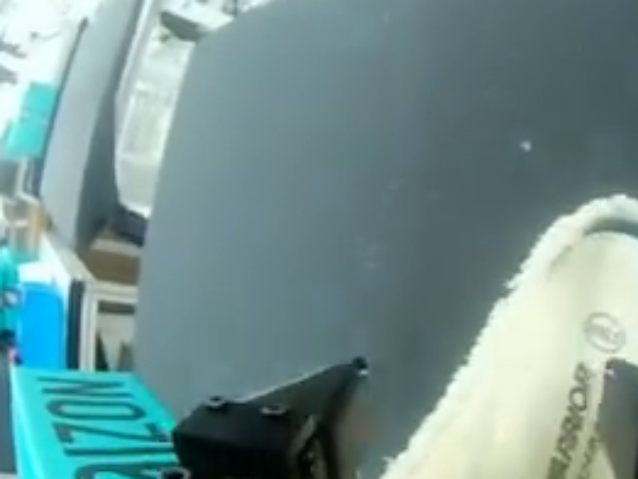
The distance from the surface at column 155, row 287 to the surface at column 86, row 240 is 0.647 metres.
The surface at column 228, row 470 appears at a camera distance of 0.081 metres.
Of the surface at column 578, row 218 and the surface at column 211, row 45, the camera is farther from the surface at column 211, row 45.
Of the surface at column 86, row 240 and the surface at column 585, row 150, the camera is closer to the surface at column 585, row 150.
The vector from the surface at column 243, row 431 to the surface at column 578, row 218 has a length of 0.113 metres.
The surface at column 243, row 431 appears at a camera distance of 0.084 metres.
